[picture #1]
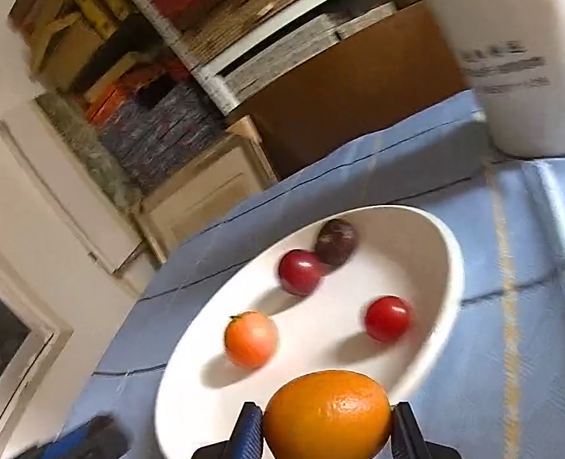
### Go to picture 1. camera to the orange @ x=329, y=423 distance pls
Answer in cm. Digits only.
10

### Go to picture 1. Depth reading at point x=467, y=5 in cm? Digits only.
28

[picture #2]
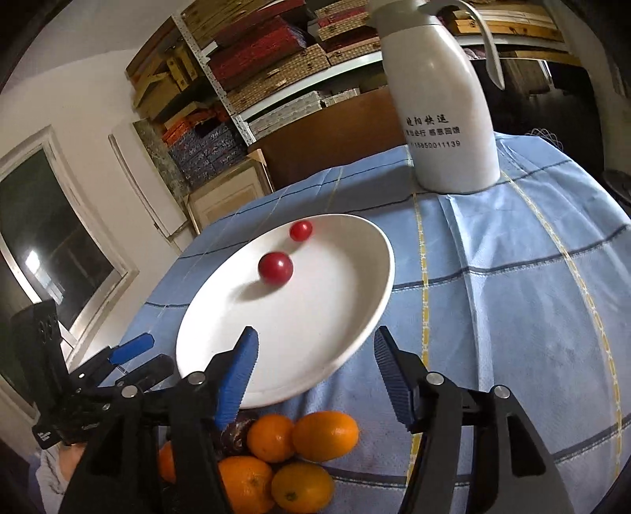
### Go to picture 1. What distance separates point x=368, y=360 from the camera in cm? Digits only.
24

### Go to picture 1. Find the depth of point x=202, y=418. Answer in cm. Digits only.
28

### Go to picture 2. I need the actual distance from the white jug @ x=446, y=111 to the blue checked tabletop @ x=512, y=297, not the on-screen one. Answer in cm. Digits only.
22

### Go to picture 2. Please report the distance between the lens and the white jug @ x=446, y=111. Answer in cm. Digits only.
22

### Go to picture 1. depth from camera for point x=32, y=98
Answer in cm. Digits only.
140

